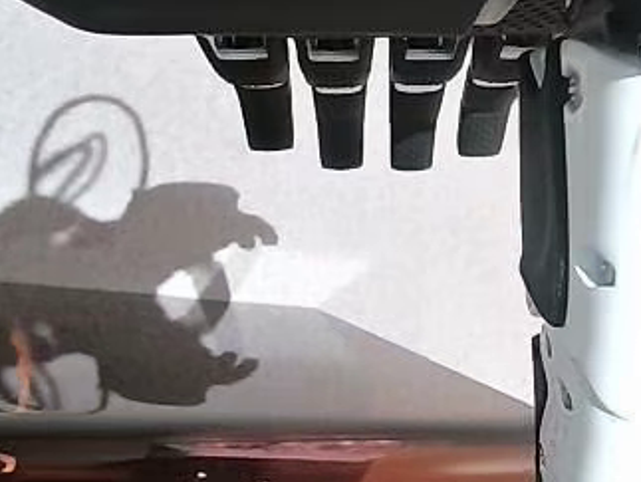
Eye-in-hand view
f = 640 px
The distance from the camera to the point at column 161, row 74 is 0.61 meters.
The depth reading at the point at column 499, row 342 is 0.70 meters.
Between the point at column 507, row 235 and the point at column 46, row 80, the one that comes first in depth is the point at column 46, row 80.
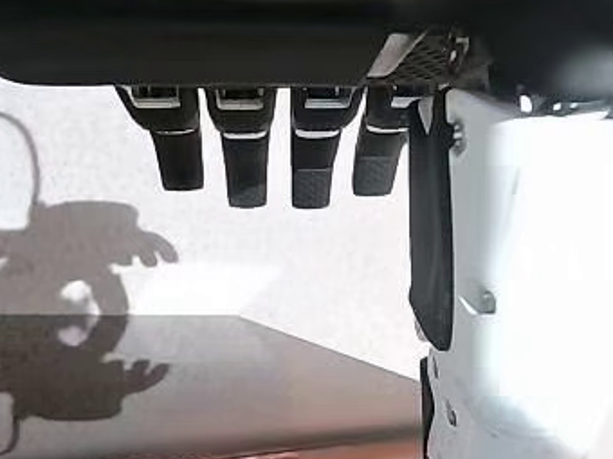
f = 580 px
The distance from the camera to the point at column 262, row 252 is 0.64 meters.
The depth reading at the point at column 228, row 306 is 0.60 meters.
